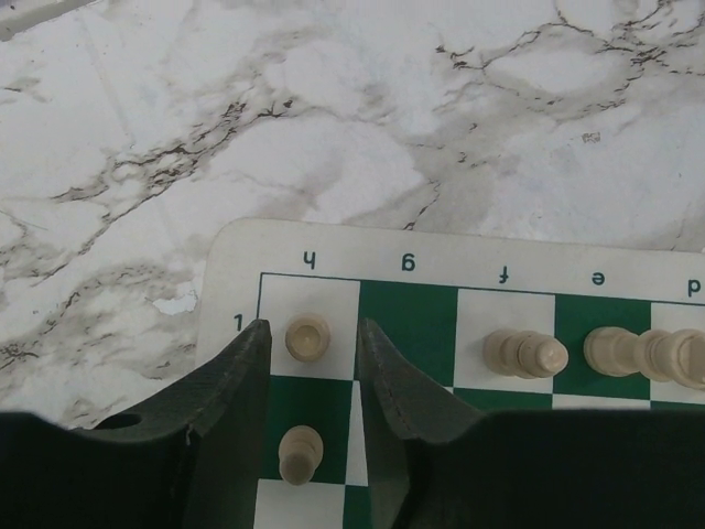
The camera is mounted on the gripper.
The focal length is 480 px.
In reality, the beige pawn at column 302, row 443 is 1.5 cm wide.
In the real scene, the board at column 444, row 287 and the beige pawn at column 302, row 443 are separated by 7.6 cm, point to point.
